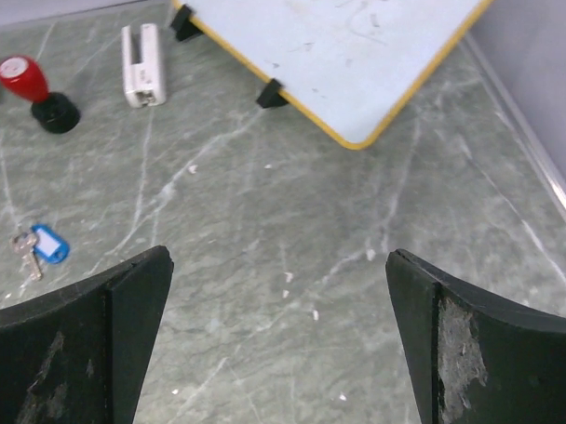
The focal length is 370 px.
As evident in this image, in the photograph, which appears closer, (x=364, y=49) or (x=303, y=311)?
(x=303, y=311)

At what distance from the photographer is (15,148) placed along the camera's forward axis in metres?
0.387

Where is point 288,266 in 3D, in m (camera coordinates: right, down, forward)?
(0.005, 0.049, 0.332)

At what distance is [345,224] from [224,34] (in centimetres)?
24.7

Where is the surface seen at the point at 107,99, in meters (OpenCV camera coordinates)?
(-0.195, -0.125, 0.410)

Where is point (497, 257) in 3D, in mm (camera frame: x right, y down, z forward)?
(199, 42, 331)

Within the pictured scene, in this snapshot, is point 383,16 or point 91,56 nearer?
point 383,16

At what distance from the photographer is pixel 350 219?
0.349 m

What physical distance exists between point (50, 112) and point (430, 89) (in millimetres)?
406

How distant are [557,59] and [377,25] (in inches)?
8.13

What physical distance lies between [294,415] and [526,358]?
264 mm

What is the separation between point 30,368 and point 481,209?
37.2 centimetres

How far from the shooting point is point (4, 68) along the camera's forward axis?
0.332 metres

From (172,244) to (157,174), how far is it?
0.078 meters

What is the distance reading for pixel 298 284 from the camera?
32.6cm

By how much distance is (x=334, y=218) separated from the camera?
35.0 centimetres

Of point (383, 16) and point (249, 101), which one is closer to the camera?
point (383, 16)

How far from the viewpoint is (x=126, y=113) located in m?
0.402

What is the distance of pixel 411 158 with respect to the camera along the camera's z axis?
0.374m

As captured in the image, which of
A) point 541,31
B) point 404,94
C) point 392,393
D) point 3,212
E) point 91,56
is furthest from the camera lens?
point 91,56

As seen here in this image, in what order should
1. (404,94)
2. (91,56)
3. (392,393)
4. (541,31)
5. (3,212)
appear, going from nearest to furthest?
(392,393) → (404,94) → (3,212) → (541,31) → (91,56)

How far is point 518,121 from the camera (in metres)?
0.397

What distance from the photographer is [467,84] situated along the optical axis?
0.411 meters
